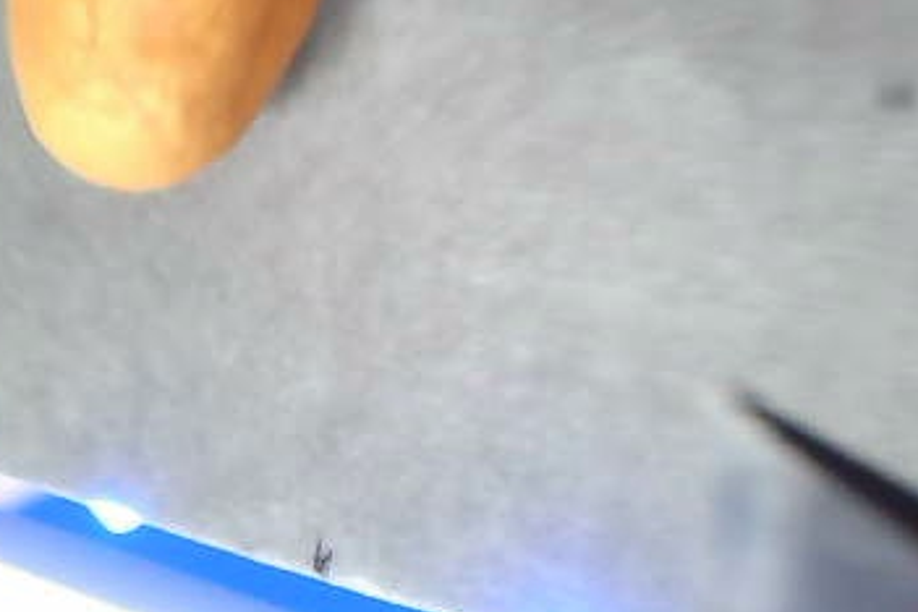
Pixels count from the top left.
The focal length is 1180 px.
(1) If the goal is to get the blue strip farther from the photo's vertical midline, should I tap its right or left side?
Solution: right
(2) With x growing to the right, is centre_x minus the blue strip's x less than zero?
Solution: no
